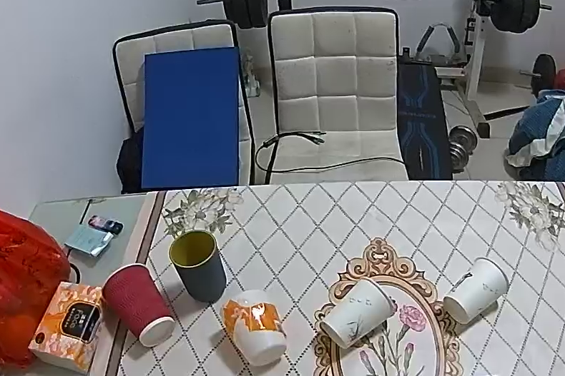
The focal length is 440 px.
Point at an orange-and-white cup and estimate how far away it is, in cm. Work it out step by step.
Pixel: (254, 326)
Edges: (247, 300), (263, 365)
Size in the image = sqrt((263 - 247)^2 + (365 - 300)^2) = 67 px
True size ≈ 9.5 cm
Depth = focal length * true size / size in the image = 440 * 9.5 / 67 = 62.4 cm
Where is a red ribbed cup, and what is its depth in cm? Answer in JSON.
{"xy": [140, 301], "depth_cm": 63.9}
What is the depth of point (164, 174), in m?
1.264
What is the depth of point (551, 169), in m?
1.611
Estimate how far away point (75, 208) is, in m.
0.892
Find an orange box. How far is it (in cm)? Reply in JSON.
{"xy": [69, 323], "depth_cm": 64.0}
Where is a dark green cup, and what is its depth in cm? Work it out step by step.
Pixel: (197, 265)
Edges: (180, 278), (220, 257)
Size in the image = sqrt((220 - 180)^2 + (278 - 257)^2) = 45 px
True size ≈ 6.9 cm
Depth = focal length * true size / size in the image = 440 * 6.9 / 45 = 67.5 cm
